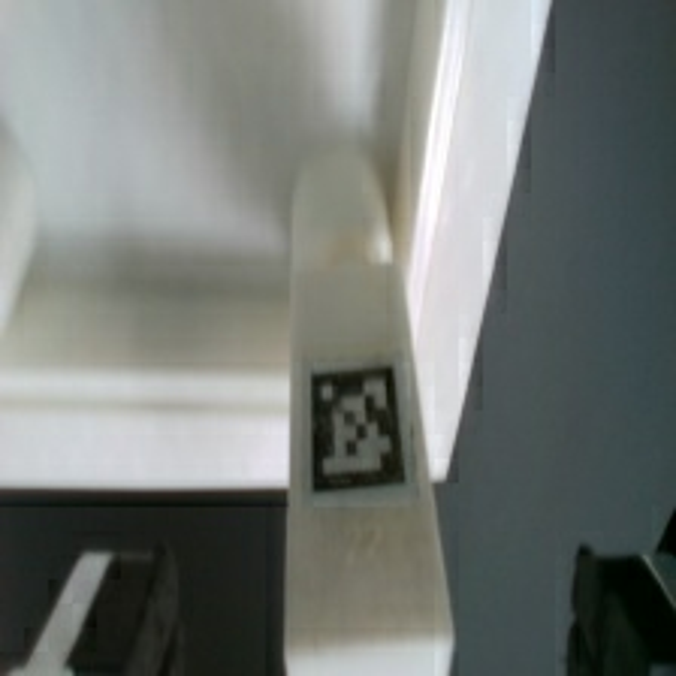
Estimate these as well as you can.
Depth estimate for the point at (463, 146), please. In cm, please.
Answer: 12.9
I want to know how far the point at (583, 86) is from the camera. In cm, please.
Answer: 15.8
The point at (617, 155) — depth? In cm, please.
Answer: 16.9
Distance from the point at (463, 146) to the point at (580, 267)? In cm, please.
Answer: 8.4
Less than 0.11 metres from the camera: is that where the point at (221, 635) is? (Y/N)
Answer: N
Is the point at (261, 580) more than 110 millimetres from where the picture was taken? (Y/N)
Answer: Y
